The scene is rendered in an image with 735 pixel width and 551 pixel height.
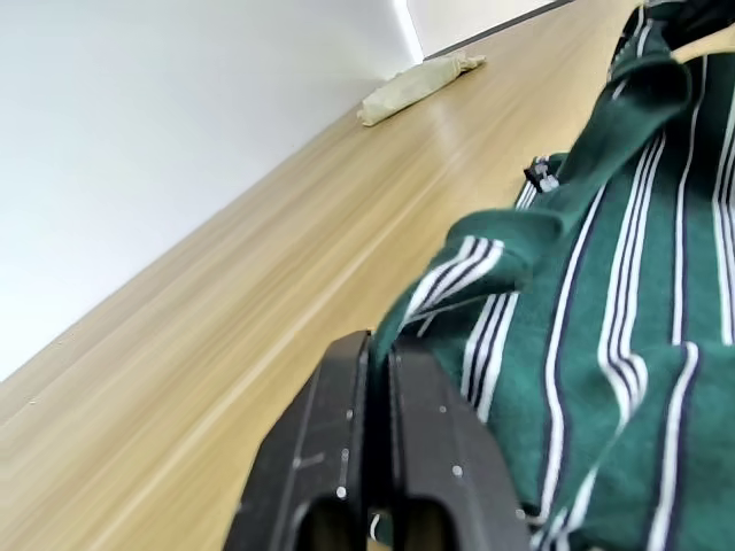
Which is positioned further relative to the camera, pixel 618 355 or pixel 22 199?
pixel 22 199

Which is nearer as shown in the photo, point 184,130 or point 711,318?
point 711,318

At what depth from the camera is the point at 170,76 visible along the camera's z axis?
0.525m

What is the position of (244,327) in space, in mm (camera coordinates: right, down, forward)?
(-111, 25, 299)

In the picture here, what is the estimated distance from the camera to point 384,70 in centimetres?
77.7

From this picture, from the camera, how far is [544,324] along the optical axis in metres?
0.129

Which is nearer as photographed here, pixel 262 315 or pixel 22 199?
pixel 262 315

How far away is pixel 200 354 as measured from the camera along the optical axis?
296 millimetres

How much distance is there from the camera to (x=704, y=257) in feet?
0.456

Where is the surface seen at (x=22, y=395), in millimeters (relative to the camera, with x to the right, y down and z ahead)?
(-417, 115, 408)

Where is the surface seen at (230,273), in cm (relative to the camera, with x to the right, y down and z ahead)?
(-16.6, -2.9, 40.5)

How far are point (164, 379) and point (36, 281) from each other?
0.344m

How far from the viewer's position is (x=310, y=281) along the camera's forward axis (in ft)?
1.011

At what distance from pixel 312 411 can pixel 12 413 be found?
20.27 inches

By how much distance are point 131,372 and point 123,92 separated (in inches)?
16.44

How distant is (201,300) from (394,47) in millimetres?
730

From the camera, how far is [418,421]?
0.061 metres

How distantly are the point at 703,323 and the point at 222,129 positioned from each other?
66.2 centimetres

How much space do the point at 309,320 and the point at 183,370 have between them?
0.120 m

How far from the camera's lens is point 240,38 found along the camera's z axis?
1.894 ft

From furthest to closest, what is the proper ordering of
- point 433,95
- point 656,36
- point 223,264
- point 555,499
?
point 433,95 > point 223,264 > point 656,36 > point 555,499

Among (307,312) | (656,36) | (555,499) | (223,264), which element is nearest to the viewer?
(555,499)

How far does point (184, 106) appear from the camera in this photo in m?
0.543
